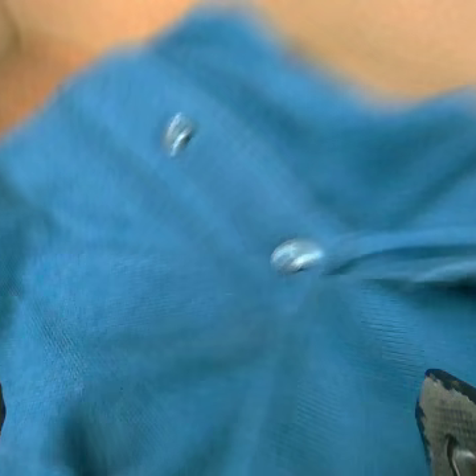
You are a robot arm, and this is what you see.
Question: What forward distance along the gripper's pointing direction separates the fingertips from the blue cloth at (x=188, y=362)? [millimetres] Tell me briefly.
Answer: 68 mm forward.

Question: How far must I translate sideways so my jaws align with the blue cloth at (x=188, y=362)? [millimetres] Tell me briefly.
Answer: It comes to 10 mm to the left.

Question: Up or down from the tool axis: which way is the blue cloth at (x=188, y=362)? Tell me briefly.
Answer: Shift down.

